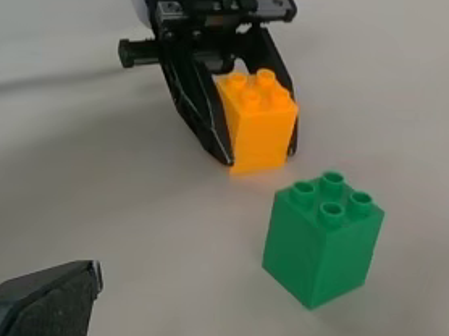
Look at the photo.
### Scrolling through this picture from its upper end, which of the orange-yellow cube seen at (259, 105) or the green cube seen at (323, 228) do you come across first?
The orange-yellow cube

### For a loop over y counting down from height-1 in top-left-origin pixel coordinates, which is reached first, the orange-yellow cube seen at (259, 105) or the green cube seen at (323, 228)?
The green cube

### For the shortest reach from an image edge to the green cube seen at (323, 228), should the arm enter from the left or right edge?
Right

